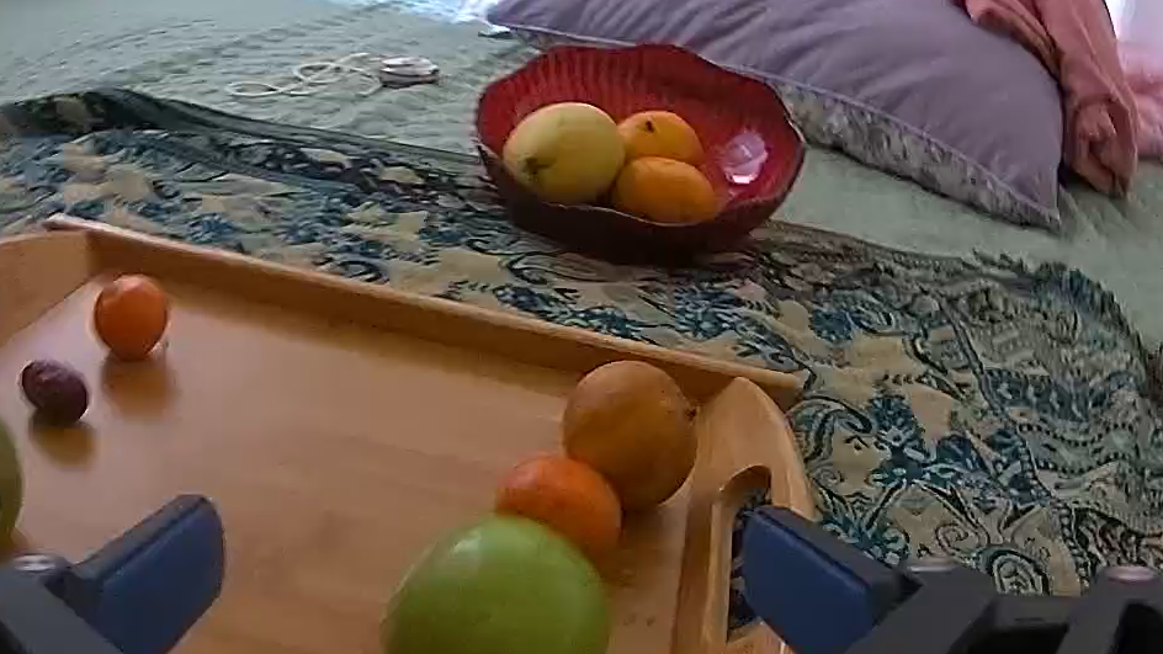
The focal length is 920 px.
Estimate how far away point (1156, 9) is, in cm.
126.9
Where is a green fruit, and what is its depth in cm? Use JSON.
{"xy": [494, 628], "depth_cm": 20.4}
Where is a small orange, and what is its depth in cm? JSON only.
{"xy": [131, 310], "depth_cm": 35.8}
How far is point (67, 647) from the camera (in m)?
0.070
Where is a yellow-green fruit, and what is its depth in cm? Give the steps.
Location: (562, 149)
Opposite edges: (524, 118), (611, 183)
Size in pixels = sqrt((611 - 524)^2 + (183 - 118)^2) = 109 px
Real size ≈ 6.7 cm
Distance from the camera = focal length * real size / size in pixels = 920 * 6.7 / 109 = 56.6 cm
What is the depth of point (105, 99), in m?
0.666
